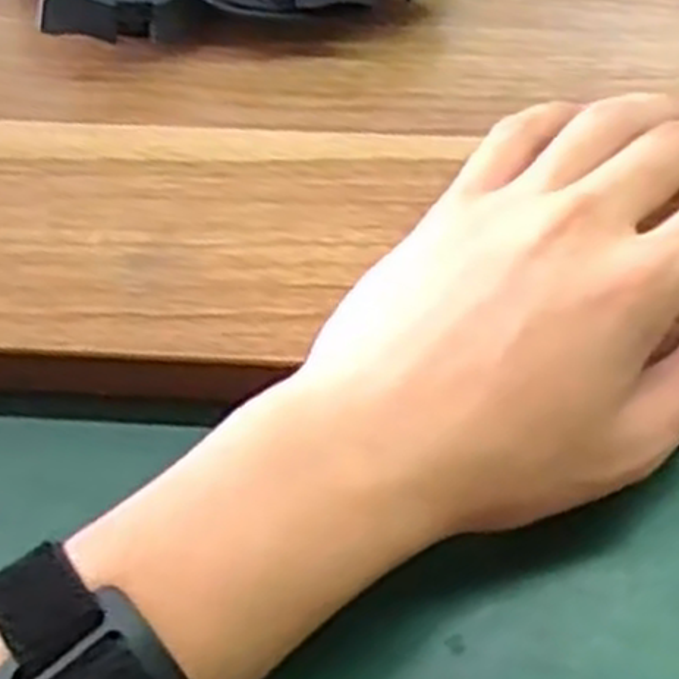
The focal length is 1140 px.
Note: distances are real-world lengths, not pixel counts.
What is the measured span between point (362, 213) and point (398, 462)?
0.361ft

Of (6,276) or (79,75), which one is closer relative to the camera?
(6,276)

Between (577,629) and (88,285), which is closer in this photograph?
(577,629)

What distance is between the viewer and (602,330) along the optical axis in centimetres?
29.3

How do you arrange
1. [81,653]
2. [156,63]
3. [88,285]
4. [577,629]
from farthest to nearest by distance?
[156,63] → [88,285] → [577,629] → [81,653]

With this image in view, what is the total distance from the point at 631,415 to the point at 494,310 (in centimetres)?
4.7

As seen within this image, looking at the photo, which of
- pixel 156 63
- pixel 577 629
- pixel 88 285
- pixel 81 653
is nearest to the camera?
pixel 81 653

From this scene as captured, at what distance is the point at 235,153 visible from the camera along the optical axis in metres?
0.38

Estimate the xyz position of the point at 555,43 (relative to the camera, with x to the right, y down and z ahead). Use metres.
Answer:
(0.079, -0.108, 0.406)

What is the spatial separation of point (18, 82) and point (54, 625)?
222mm

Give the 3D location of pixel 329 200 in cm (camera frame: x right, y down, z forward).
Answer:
(-0.3, -4.6, 37.2)

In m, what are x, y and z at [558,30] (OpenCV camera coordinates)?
(0.081, -0.114, 0.409)

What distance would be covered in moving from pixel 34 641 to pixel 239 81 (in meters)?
0.21

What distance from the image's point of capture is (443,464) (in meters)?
0.29

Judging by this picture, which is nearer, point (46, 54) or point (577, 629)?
point (577, 629)

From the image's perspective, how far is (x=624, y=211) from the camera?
30.1 centimetres

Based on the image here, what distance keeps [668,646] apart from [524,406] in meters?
0.08

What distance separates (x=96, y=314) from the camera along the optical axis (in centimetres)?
36.1

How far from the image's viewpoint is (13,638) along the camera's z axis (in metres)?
0.27

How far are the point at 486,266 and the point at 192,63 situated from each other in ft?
0.53

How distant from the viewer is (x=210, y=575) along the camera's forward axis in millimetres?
269

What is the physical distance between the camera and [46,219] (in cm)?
38.4

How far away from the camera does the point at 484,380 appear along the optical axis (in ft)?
0.96
